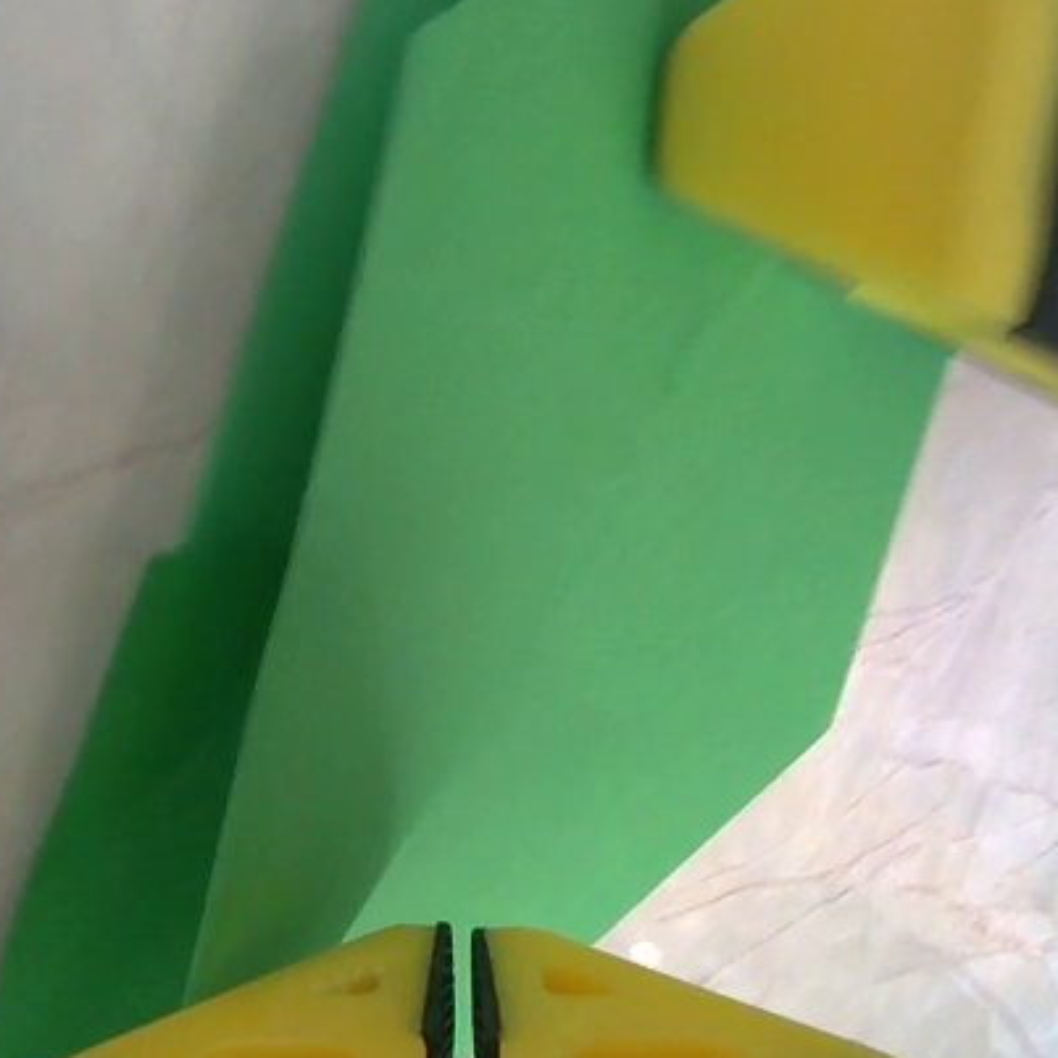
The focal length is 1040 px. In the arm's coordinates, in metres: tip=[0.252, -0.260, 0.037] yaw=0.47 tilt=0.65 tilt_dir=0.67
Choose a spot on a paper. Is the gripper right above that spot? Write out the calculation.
Paper: pixel (548, 532)
Going straight down, the gripper lands at: (398, 922)
Offset right in the picture ≈ 0.019 m
Offset up in the picture ≈ 0.037 m
Picture right, in the arm's axes = (cos(yaw), sin(yaw)) = (cos(0.47), sin(0.47)) = (0.892, 0.453)
Picture up, in the arm's axes = (-sin(yaw), cos(yaw)) = (-0.453, 0.892)
Move = offset right × picture right + offset up × picture up = 0.019 × (0.892, 0.453) + 0.037 × (-0.453, 0.892) = (0.000, 0.042) m
New position = tip + move = (0.252, -0.260) + (0.000, 0.042) = (0.252, -0.218) m
Length of the move = √(0.000² + 0.042²) = 0.042 m
Lined up (within 0.02 m)? 0.042 ≥ 0.02, so no
